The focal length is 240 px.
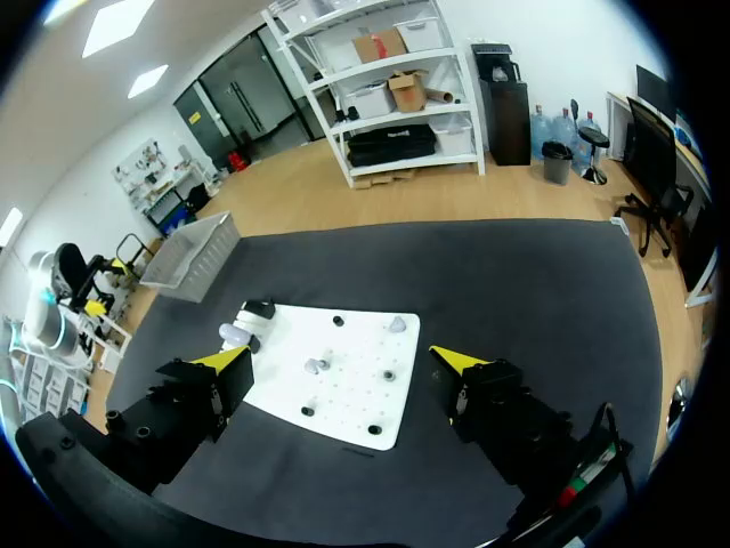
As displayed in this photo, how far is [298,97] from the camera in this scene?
9.909 feet

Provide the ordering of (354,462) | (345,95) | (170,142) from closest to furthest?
(354,462)
(345,95)
(170,142)

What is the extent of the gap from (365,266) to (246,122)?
440.8cm

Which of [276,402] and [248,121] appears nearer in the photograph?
[276,402]

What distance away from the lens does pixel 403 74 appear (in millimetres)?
1172

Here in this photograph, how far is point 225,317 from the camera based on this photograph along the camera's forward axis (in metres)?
0.41

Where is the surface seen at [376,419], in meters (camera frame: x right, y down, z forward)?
(0.029, 0.157, 0.212)

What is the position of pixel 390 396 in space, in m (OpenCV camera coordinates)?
(0.043, 0.136, 0.224)

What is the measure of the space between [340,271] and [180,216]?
3639mm

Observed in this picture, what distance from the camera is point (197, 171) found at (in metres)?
3.67

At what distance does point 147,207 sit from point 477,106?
15.382ft

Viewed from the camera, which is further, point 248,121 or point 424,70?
point 248,121

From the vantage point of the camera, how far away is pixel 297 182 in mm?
2639

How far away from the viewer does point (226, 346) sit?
1.150 feet

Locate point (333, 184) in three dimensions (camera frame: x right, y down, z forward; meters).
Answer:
(-0.149, -0.797, 2.252)

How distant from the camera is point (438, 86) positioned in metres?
1.44

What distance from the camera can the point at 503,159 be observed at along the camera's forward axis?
1.53 metres

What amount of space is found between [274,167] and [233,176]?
147.6 centimetres

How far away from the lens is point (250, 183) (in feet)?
11.07

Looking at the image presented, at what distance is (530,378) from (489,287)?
12.7 centimetres

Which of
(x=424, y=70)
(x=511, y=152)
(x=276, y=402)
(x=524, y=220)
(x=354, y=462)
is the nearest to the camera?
(x=354, y=462)

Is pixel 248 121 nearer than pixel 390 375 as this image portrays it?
No

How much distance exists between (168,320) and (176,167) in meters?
4.47
